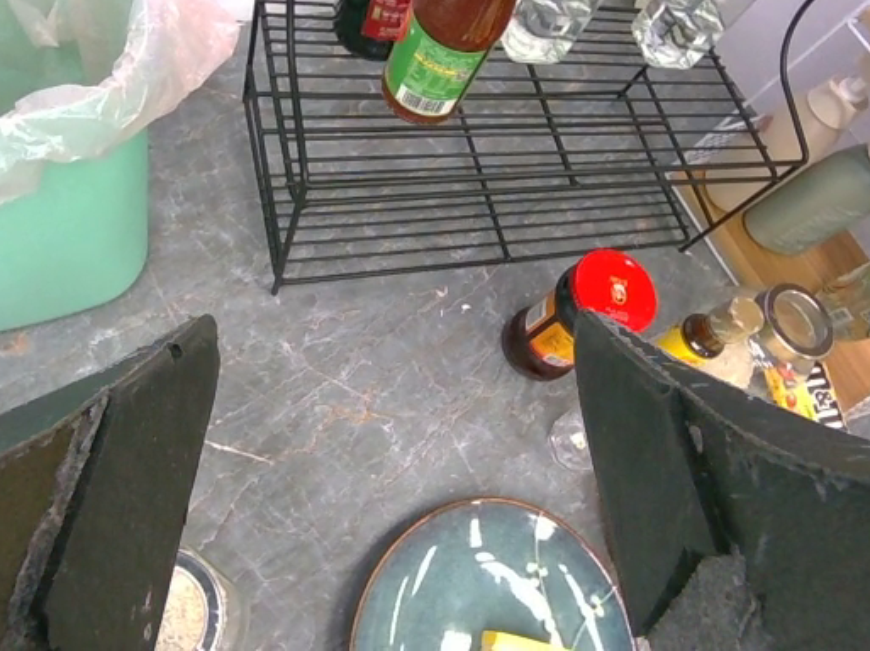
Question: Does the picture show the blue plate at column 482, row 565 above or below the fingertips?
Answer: Below

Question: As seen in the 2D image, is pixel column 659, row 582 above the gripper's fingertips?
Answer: No

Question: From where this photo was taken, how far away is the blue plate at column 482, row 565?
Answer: 48.5 cm

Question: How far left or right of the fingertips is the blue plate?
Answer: Right 6.0 cm

